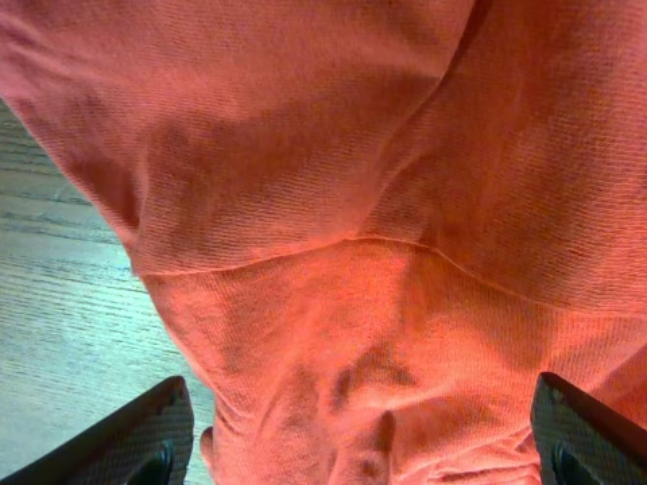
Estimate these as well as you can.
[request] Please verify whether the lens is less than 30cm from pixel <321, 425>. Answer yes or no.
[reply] yes
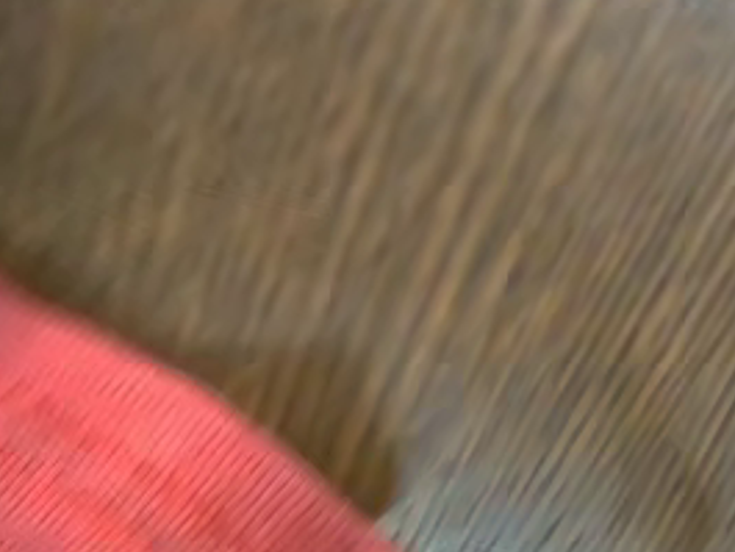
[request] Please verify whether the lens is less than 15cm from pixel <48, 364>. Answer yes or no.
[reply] yes
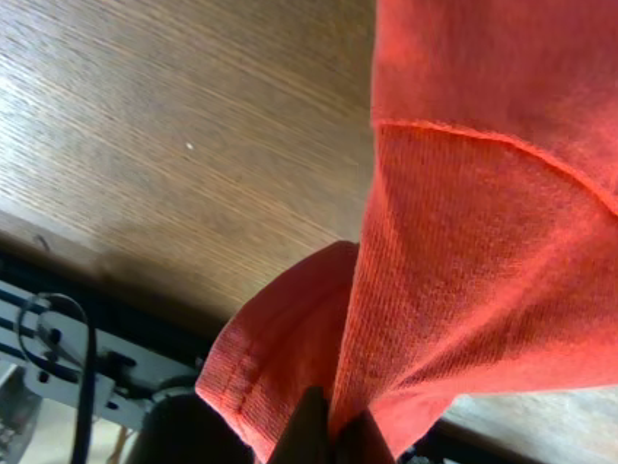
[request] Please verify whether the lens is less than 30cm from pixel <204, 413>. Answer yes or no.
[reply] yes
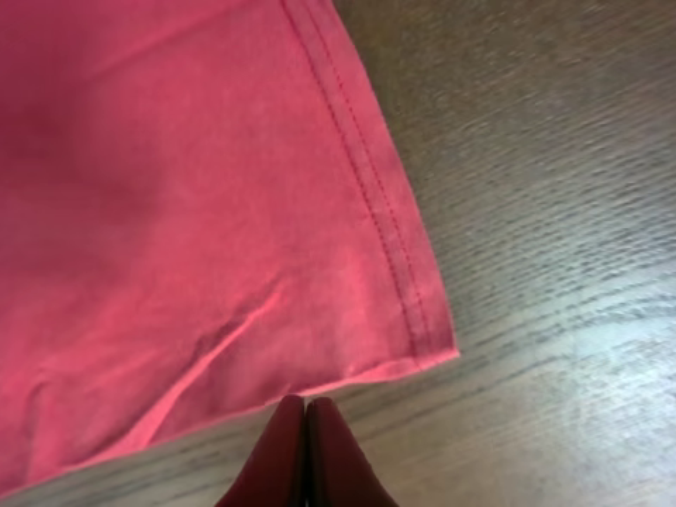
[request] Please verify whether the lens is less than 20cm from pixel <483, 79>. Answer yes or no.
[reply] yes
